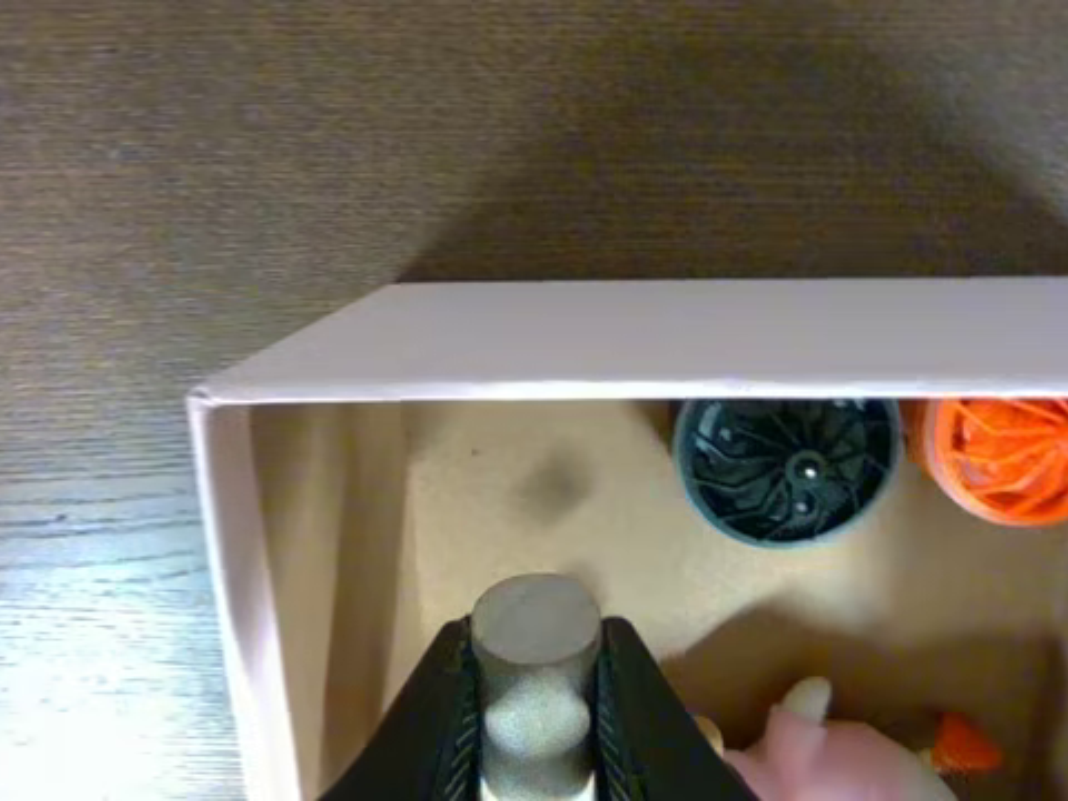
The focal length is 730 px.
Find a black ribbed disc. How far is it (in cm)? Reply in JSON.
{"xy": [782, 463], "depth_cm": 16.6}
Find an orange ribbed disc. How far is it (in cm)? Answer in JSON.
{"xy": [1035, 452], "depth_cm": 16.1}
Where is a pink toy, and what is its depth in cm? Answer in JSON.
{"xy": [833, 746], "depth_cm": 19.3}
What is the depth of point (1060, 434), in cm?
15.9
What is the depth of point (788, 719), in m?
0.199
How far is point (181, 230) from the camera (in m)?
0.185
